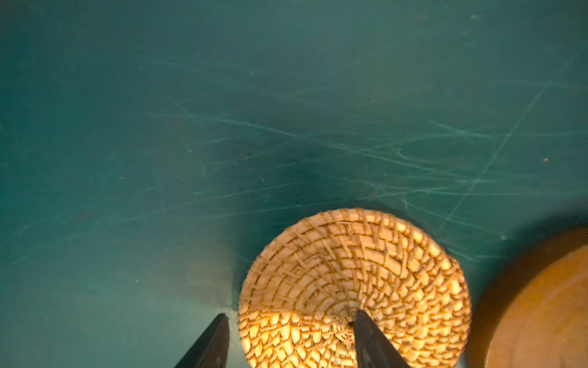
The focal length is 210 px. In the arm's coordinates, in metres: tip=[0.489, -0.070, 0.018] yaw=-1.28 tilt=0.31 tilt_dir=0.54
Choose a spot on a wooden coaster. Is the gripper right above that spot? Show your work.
Wooden coaster: pixel (352, 259)
Going straight down, the gripper lands at: (289, 317)
Offset right in the picture ≈ 0.028 m
Offset up in the picture ≈ 0.026 m
Picture right, in the arm's axes = (cos(yaw), sin(yaw)) = (cos(-1.28), sin(-1.28)) = (0.287, -0.958)
Picture up, in the arm's axes = (-sin(yaw), cos(yaw)) = (0.958, 0.287)
Move = offset right · picture right + offset up · picture up = 0.028 · (0.287, -0.958) + 0.026 · (0.958, 0.287) = (0.033, -0.019) m
New position = tip + move = (0.489, -0.070) + (0.033, -0.019) = (0.522, -0.089) m
Distance to move = √(0.033² + (-0.019)²) = 0.038 m
Lined up (within 0.02 m)? 0.038 ≥ 0.02, so no
